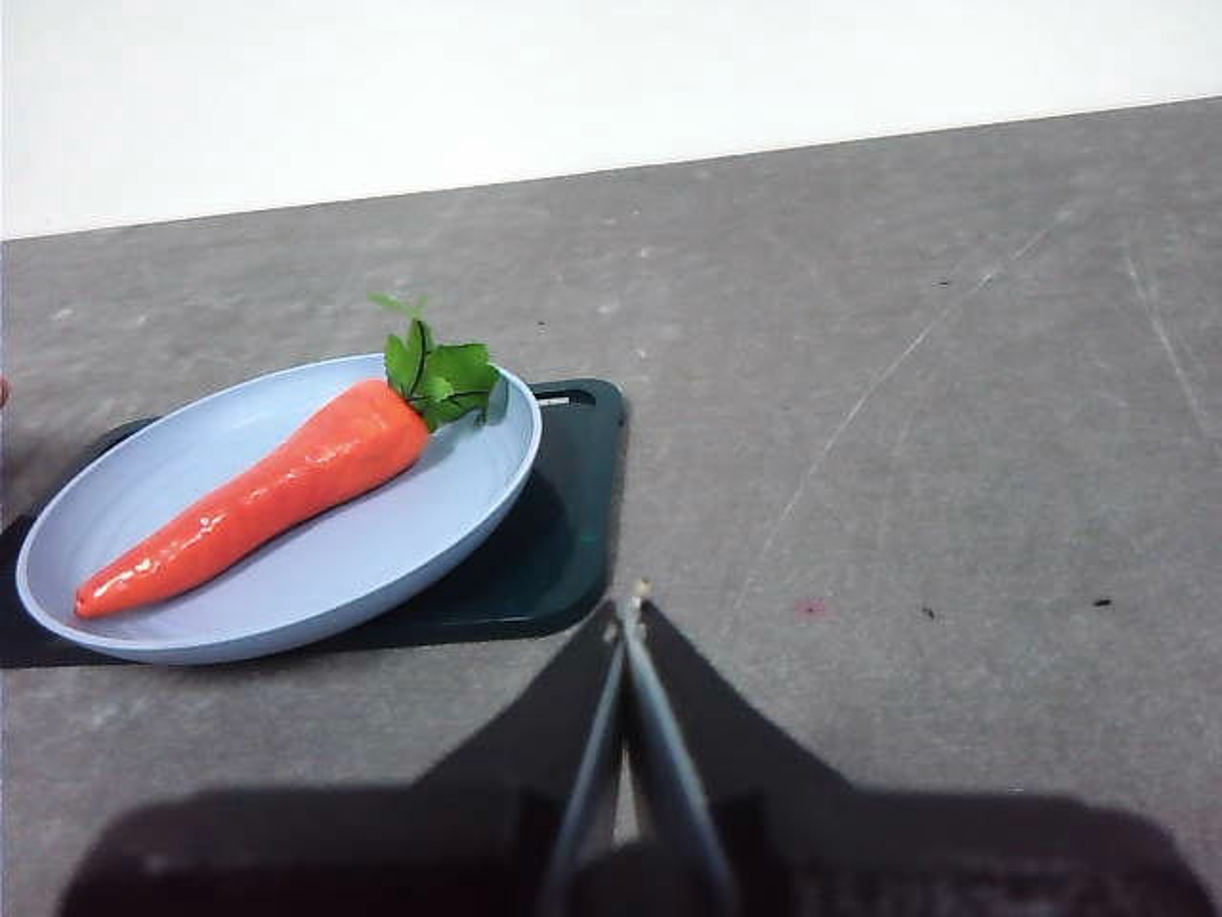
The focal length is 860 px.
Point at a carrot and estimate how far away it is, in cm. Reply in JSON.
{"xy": [371, 430], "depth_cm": 34.6}
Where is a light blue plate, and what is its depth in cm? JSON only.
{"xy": [354, 562], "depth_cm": 32.4}
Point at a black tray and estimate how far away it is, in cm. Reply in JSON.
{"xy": [537, 577], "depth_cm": 30.7}
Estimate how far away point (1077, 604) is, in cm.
27.0
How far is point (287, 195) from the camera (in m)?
0.758
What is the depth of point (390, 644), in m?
0.298
